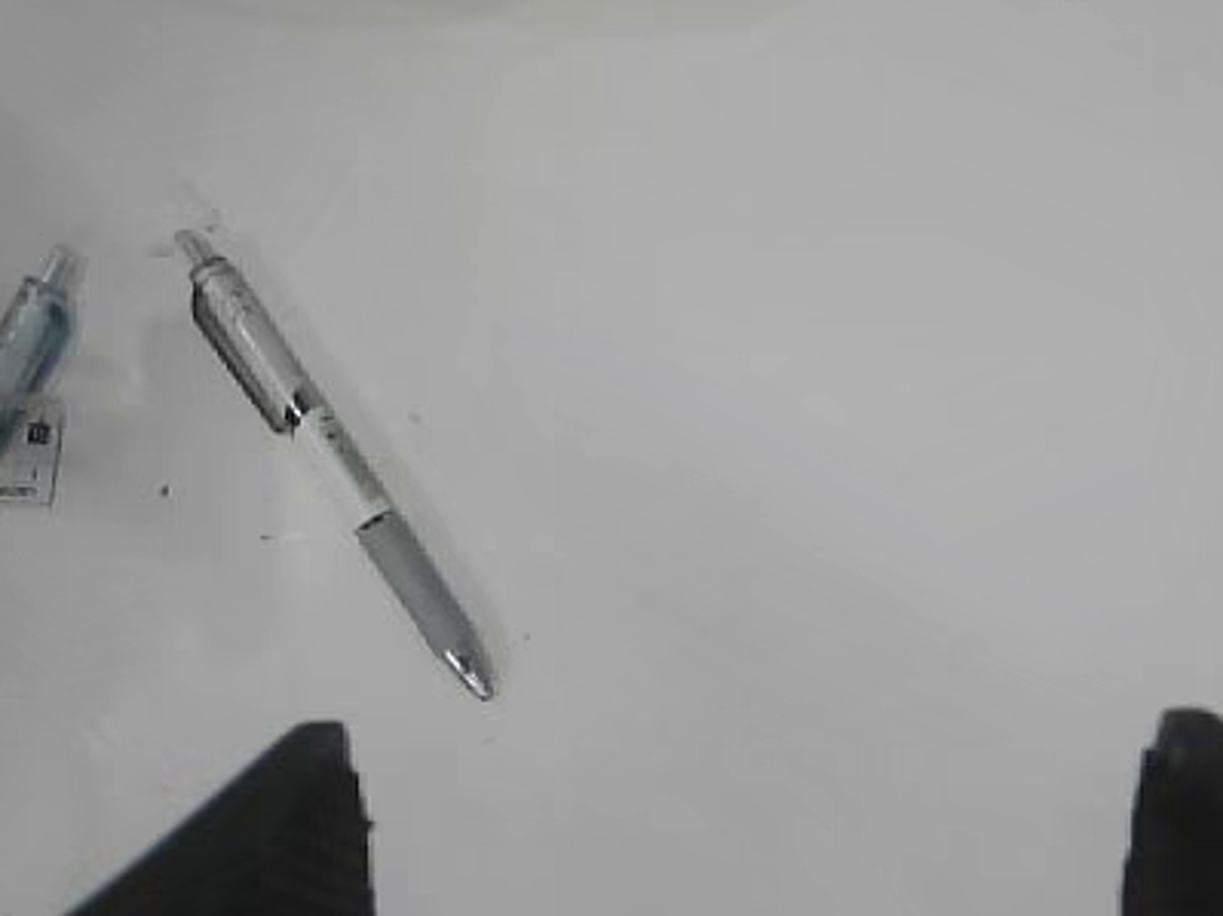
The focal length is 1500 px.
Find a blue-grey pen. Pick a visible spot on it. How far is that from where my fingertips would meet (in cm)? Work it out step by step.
Where the fingertips would meet: at (742, 759), depth ≈ 12.1 cm
Blue-grey pen: at (231, 317), depth ≈ 40.1 cm
Ahead = object depth − fingertip depth = 40.1 − 12.1 = 28.0 cm
Right of the fingertips ≈ -13.8 cm
Down from the fingertips ≈ -5.9 cm
Straight-line distance = √(ahead² + right² + down²) = √(28.0² + (-13.8)² + (-5.9)²) = 31.8 cm
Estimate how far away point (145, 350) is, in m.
0.408
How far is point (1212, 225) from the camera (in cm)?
42.0
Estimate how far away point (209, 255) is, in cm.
40.8
